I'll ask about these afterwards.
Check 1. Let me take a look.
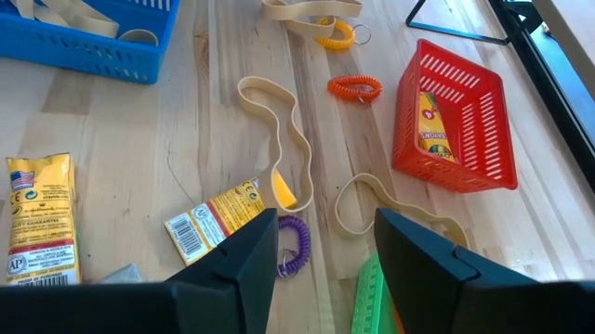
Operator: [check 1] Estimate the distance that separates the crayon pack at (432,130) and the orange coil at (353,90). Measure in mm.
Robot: About 96 millimetres
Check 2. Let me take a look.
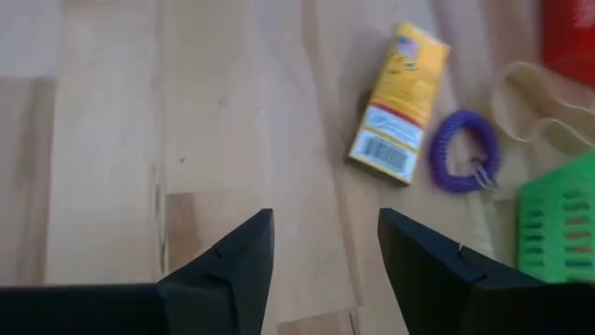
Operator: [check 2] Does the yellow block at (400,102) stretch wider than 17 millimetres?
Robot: Yep
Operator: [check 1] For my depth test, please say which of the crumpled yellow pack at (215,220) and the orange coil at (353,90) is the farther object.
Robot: The orange coil
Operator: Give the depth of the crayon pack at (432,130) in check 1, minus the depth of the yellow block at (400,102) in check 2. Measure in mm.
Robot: 161 millimetres
